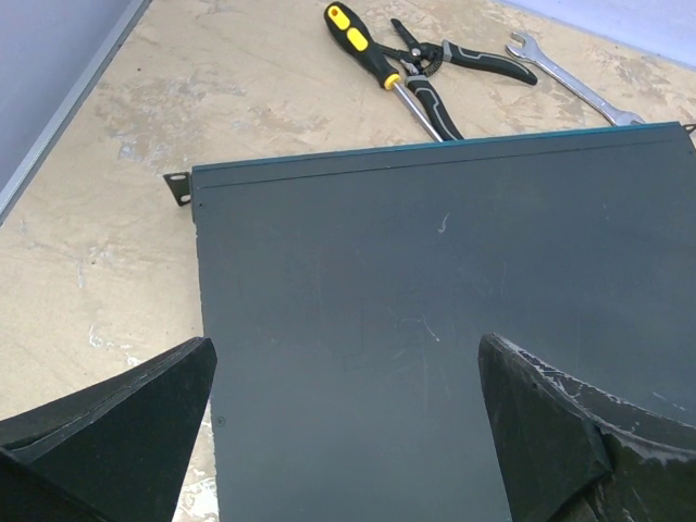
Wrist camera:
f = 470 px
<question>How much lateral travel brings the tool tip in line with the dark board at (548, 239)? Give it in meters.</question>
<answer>Right 0.150 meters</answer>
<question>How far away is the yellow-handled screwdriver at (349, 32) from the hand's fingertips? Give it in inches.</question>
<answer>~15.2 inches</answer>
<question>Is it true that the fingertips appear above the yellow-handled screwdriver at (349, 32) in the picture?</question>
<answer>No</answer>
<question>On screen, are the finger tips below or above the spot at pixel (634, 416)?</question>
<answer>Above</answer>
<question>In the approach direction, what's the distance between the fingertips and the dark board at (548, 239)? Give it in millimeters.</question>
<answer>~186 millimeters</answer>
